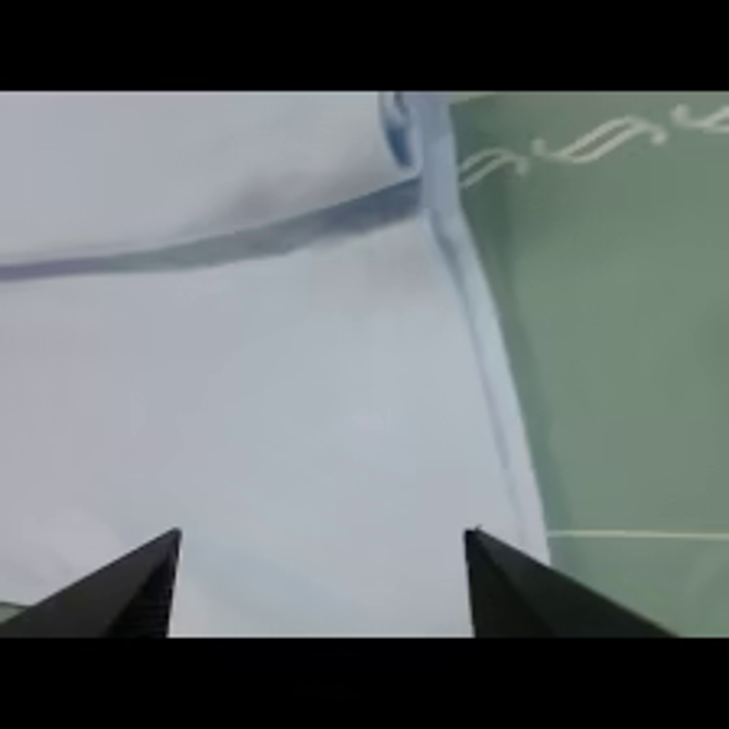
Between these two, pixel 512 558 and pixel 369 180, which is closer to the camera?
pixel 512 558

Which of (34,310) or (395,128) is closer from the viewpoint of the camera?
(395,128)

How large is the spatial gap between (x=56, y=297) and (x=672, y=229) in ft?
0.827

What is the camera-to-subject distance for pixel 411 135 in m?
0.239

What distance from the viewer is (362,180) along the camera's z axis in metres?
0.252

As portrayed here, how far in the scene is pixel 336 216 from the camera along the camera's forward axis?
26.1 centimetres

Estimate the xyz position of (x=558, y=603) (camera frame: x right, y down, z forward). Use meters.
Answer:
(0.048, 0.039, 0.147)

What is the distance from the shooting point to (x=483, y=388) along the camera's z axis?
0.840 ft

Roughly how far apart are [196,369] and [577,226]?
16.2 centimetres

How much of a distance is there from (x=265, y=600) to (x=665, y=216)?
0.230 meters

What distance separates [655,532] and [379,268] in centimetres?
12.8

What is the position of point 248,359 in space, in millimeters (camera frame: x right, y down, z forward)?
(-27, -18, 300)

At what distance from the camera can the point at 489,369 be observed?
9.94 inches

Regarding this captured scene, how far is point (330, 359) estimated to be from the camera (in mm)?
282

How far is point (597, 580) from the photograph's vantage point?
0.263 meters

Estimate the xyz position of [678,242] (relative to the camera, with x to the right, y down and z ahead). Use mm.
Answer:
(103, -46, 213)

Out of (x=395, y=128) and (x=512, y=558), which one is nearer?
(x=512, y=558)

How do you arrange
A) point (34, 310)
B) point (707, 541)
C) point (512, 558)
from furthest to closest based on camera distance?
point (34, 310)
point (707, 541)
point (512, 558)

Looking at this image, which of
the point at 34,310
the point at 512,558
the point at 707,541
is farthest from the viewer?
the point at 34,310

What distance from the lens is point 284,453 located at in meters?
0.308

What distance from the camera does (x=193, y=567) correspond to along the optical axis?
1.181 feet

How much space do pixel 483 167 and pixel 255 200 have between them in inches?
3.35

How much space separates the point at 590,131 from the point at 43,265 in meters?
0.234
